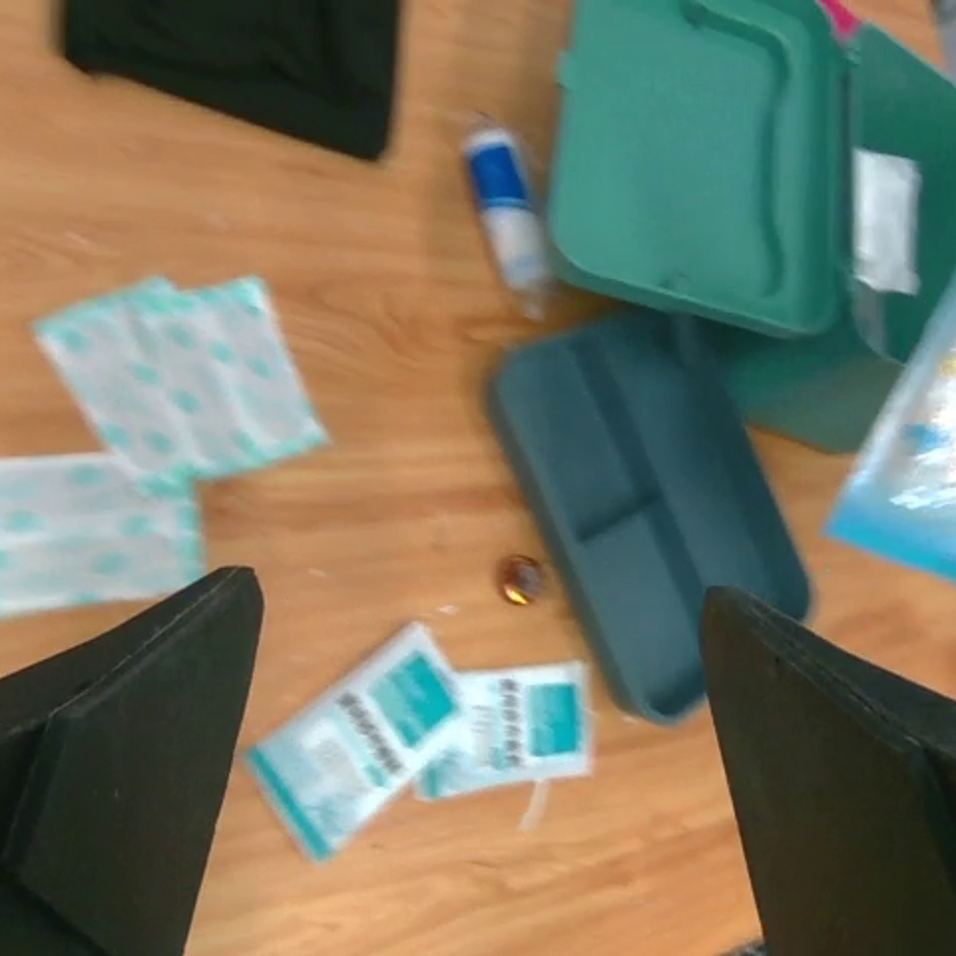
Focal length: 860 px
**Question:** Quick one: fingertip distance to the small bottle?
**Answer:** around 36.1 cm

